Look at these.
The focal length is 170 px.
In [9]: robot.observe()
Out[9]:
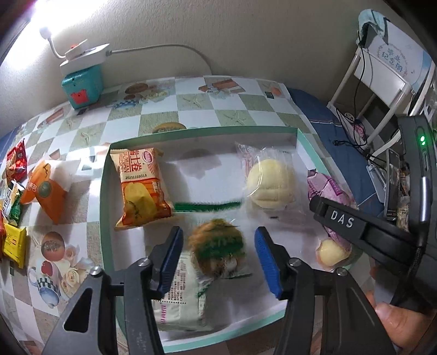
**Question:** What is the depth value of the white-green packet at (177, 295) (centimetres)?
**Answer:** around 12.1 centimeters

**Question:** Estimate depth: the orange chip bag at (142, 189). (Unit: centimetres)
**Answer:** around 14.5 centimeters

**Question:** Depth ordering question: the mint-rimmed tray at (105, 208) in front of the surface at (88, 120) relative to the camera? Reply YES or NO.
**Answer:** YES

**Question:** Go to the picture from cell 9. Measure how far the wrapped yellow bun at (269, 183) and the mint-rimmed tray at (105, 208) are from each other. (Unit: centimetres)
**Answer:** around 17.6 centimeters

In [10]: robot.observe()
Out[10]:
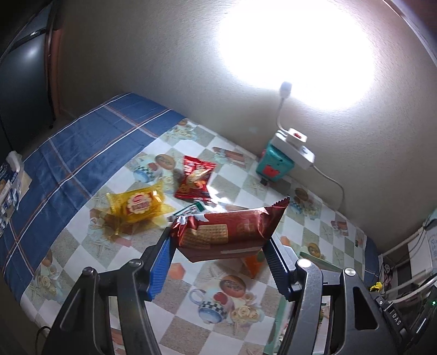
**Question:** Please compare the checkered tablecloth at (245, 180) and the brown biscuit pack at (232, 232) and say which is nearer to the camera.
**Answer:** the brown biscuit pack

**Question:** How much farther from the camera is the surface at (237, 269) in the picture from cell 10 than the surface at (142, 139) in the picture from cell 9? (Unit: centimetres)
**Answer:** 9.7 centimeters

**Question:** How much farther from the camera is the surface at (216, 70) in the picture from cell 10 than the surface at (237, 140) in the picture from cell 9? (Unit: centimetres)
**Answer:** 13.5 centimeters

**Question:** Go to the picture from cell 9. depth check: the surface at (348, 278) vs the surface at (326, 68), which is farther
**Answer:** the surface at (326, 68)

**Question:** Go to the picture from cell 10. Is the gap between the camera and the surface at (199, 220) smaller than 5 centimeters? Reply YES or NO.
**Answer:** NO

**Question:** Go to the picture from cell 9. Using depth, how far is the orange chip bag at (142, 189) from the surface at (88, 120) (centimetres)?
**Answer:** around 24.4 centimeters

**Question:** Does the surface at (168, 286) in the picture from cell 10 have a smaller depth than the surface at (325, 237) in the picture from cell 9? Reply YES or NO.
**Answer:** NO

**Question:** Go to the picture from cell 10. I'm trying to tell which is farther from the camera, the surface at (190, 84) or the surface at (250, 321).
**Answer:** the surface at (190, 84)

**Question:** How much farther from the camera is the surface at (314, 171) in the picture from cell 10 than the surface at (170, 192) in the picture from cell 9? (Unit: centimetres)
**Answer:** 26.0 centimeters

